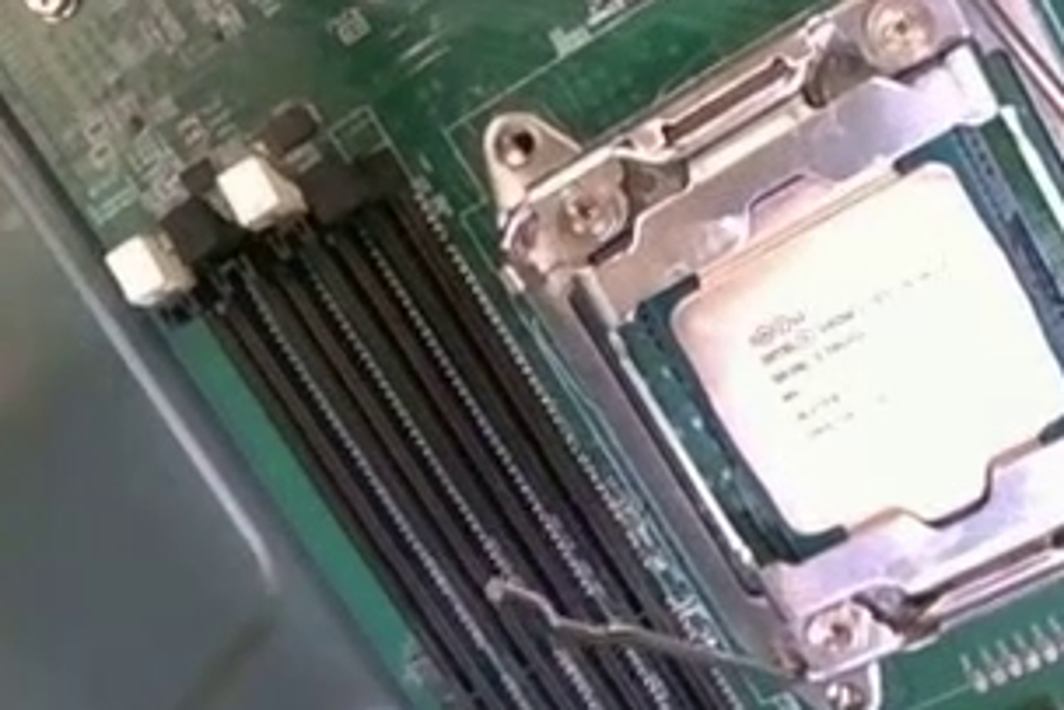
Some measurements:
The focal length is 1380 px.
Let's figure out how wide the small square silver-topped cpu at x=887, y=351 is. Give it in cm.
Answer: 4.3 cm.
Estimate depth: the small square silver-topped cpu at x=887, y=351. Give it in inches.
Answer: 7.2 in.
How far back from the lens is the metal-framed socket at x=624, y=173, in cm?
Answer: 18.3 cm.
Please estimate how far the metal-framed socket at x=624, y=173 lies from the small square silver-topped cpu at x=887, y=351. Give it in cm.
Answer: 4.2 cm.
